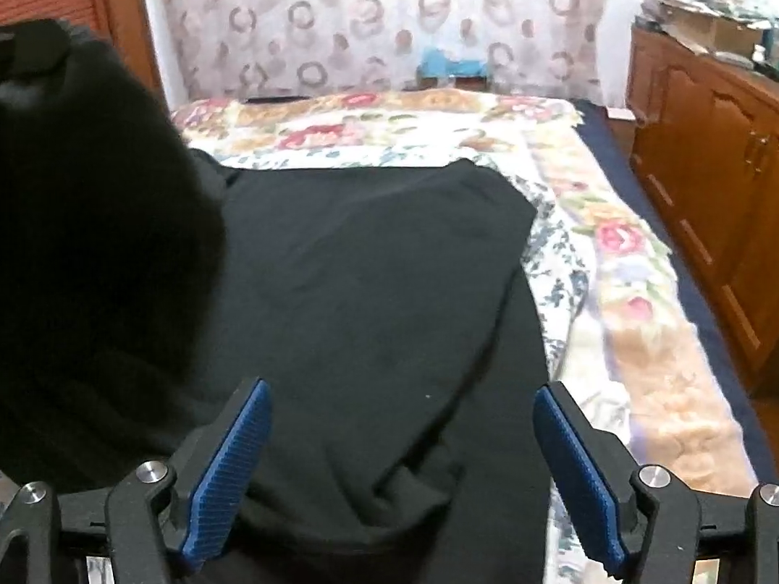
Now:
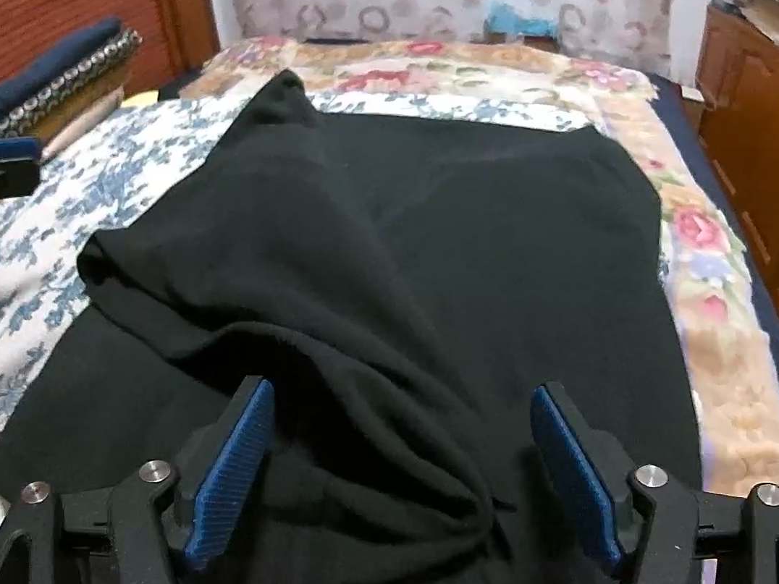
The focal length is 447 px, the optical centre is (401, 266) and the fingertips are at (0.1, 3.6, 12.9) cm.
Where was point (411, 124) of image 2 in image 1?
[324, 174]
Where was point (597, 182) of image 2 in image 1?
[465, 203]
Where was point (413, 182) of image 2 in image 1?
[324, 219]
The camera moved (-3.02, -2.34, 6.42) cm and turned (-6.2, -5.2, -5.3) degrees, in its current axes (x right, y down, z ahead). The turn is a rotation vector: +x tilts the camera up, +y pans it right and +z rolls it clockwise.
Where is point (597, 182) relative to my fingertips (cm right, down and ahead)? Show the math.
Same point in image 1: (465, 203)
Lens distortion: too large to triangulate
Depth ≈ 21.4 cm
Right of the camera ≈ 10.2 cm
Down from the camera ≈ -4.4 cm
Offset = (right, down, depth) - fingertips = (10.2, -4.4, 21.4) - (0.1, 3.6, 12.9) = (10.1, -8.0, 8.5) cm
Would the fingertips close on that exact spot? no
